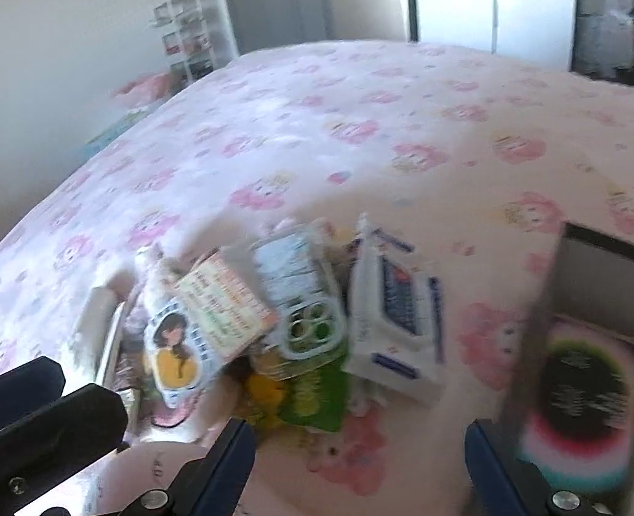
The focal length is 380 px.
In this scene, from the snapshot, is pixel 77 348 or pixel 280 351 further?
pixel 77 348

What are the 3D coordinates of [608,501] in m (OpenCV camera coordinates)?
(0.193, 0.154, 0.157)

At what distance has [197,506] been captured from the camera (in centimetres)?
6.8

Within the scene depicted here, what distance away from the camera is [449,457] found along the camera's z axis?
0.811ft

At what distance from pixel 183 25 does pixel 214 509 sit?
2697 mm

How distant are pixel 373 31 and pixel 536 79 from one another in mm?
1337

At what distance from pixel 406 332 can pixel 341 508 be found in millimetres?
150

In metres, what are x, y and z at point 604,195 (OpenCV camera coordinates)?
(0.387, -0.106, 0.412)

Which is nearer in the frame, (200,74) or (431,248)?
(431,248)

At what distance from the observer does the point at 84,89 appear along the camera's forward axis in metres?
1.730

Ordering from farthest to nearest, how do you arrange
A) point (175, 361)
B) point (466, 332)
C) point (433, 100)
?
point (433, 100), point (466, 332), point (175, 361)

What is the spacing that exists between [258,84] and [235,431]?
101.9cm

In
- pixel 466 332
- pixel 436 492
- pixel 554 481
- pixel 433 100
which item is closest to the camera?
pixel 554 481

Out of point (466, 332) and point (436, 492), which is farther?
point (466, 332)

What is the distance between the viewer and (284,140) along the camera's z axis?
649 mm

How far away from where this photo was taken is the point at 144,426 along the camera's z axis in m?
0.285

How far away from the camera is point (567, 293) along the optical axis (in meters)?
0.294

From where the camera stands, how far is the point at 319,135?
25.17 inches

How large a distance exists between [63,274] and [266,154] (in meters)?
0.378

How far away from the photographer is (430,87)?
2.512ft

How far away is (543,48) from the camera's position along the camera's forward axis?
4.508 feet

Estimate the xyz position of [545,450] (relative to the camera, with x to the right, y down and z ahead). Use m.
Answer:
(0.154, 0.126, 0.199)

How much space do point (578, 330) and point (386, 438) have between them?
7.30 inches
